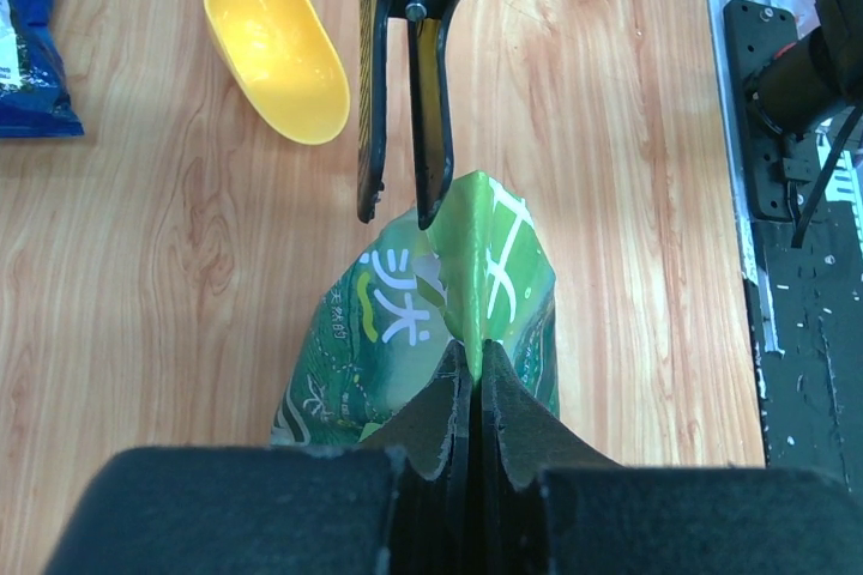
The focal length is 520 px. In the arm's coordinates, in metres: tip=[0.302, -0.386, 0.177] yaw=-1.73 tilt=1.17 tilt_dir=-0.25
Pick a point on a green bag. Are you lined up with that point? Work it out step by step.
Green bag: pixel (445, 282)
Where the gripper would land, going straight down: (416, 393)
Gap right in the image ≈ -0.012 m, ignoring height (the point only appears right of the landing spot because of the viewpoint)
Gap up in the image ≈ 0.017 m
Image right, in the arm's axes = (cos(yaw), sin(yaw)) = (cos(-1.73), sin(-1.73)) = (-0.159, -0.987)
Image up, in the arm's axes = (-sin(yaw), cos(yaw)) = (0.987, -0.159)
Move = gap right × image right + gap up × image up = -0.012 × (-0.159, -0.987) + 0.017 × (0.987, -0.159) = (0.019, 0.009) m
Target = tip + move = (0.302, -0.386) + (0.019, 0.009) = (0.321, -0.377) m
Distance to move = √(0.019² + 0.009²) = 0.021 m
Lined up (within 0.02 m)? 0.021 ≥ 0.02, so no
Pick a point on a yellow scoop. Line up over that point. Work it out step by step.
Yellow scoop: pixel (269, 35)
Where the gripper would land, going straight down: (416, 393)
Gap right in the image ≈ -0.100 m
Gap up in the image ≈ 0.208 m
Image right, in the arm's axes = (cos(yaw), sin(yaw)) = (cos(-1.73), sin(-1.73)) = (-0.159, -0.987)
Image up, in the arm's axes = (-sin(yaw), cos(yaw)) = (0.987, -0.159)
Move = gap right × image right + gap up × image up = -0.100 × (-0.159, -0.987) + 0.208 × (0.987, -0.159) = (0.221, 0.066) m
Target = tip + move = (0.302, -0.386) + (0.221, 0.066) = (0.523, -0.320) m
Distance to move = √(0.221² + 0.066²) = 0.231 m
Lined up before moving (within 0.02 m)? 0.231 ≥ 0.02, so no
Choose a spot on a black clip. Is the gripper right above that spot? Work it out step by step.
Black clip: pixel (428, 108)
Where the gripper would land, going straight down: (416, 393)
Gap right in the image ≈ -0.023 m, ignoring height (the point only appears right of the landing spot because of the viewpoint)
Gap up in the image ≈ 0.041 m
Image right, in the arm's axes = (cos(yaw), sin(yaw)) = (cos(-1.73), sin(-1.73)) = (-0.159, -0.987)
Image up, in the arm's axes = (-sin(yaw), cos(yaw)) = (0.987, -0.159)
Move = gap right × image right + gap up × image up = -0.023 × (-0.159, -0.987) + 0.041 × (0.987, -0.159) = (0.044, 0.016) m
Target = tip + move = (0.302, -0.386) + (0.044, 0.016) = (0.346, -0.370) m
Distance to move = √(0.044² + 0.016²) = 0.047 m
Lined up (within 0.02 m)? 0.047 ≥ 0.02, so no
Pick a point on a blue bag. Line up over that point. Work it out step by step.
Blue bag: pixel (14, 78)
Where the gripper would land, going straight down: (416, 393)
Gap right in the image ≈ -0.198 m
Gap up in the image ≈ 0.133 m
Image right, in the arm's axes = (cos(yaw), sin(yaw)) = (cos(-1.73), sin(-1.73)) = (-0.159, -0.987)
Image up, in the arm's axes = (-sin(yaw), cos(yaw)) = (0.987, -0.159)
Move = gap right × image right + gap up × image up = -0.198 × (-0.159, -0.987) + 0.133 × (0.987, -0.159) = (0.163, 0.174) m
Target = tip + move = (0.302, -0.386) + (0.163, 0.174) = (0.465, -0.212) m
Distance to move = √(0.163² + 0.174²) = 0.238 m
Lined up before moving (within 0.02 m)? 0.238 ≥ 0.02, so no
